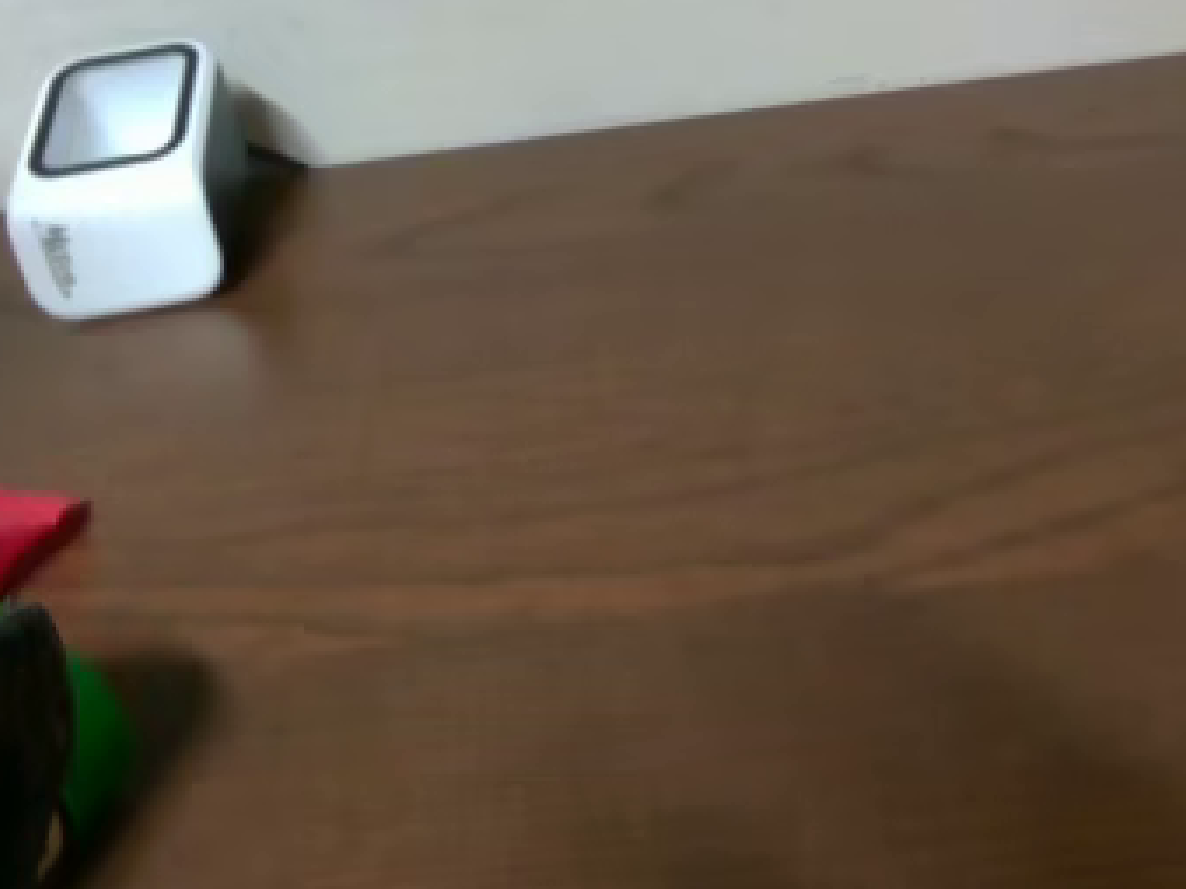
In which direction, left or right, would the white cube scanner travel across the frame if it were taken away from the middle?
Left
Is a leftward sweep from the image centre the one that risks meeting the white cube scanner?
Yes
